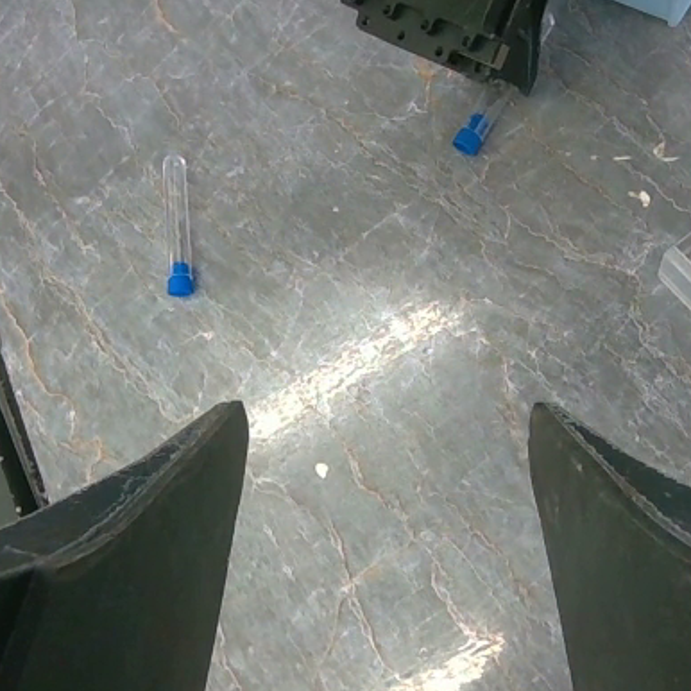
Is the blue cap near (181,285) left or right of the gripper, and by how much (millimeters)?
113 millimeters left

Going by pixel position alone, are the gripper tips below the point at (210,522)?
no

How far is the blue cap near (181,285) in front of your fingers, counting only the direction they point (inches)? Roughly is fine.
7 inches

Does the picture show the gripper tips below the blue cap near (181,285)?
yes

